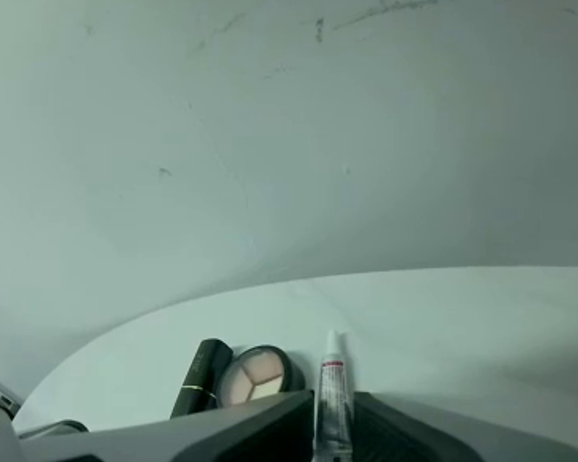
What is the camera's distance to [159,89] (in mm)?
170

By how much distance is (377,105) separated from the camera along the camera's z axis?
0.156m

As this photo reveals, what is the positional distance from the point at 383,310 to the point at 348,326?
27 mm

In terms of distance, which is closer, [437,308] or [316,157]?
[437,308]

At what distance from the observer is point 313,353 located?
149 mm

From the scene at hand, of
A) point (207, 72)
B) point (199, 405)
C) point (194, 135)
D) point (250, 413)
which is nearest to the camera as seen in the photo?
point (250, 413)

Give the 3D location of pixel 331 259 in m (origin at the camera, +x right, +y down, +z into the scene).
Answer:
(0.038, 0.026, 0.217)

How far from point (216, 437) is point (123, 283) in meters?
0.282

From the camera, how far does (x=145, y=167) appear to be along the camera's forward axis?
20.1 centimetres

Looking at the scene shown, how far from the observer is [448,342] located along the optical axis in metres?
0.110

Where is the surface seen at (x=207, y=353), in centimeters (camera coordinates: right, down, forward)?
(-6.0, 8.3, 15.4)

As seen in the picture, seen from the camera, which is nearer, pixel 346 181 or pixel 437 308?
pixel 437 308

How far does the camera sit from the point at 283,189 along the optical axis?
0.195 meters

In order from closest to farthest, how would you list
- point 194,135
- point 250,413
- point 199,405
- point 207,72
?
1. point 250,413
2. point 199,405
3. point 207,72
4. point 194,135

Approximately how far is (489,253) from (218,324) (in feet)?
0.917

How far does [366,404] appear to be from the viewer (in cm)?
7.8

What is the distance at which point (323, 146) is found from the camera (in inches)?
6.91

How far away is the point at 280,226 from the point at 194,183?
80mm

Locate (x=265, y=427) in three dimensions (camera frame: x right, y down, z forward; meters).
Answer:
(-0.011, 0.067, 0.067)

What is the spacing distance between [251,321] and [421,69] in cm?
23.6

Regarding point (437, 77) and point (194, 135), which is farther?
point (194, 135)

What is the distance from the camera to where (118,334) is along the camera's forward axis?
321 millimetres

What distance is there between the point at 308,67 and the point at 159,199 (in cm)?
16.1
